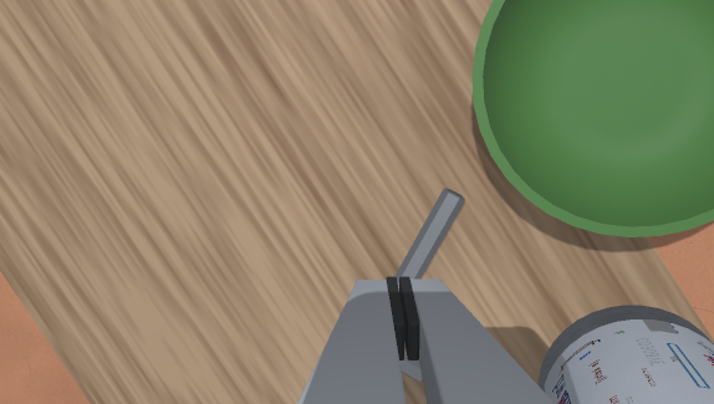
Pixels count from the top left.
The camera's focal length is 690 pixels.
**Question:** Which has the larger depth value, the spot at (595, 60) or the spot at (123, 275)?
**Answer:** The spot at (123, 275).

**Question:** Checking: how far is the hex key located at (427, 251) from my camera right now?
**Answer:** ~22.6 cm.

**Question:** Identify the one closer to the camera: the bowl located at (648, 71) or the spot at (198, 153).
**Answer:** The bowl located at (648, 71).

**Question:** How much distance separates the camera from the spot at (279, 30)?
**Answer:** ~23.1 cm.

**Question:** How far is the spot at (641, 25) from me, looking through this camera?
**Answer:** ~20.7 cm.

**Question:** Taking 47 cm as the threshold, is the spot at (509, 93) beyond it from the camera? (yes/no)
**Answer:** No.

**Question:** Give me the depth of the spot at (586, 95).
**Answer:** ~21.2 cm.

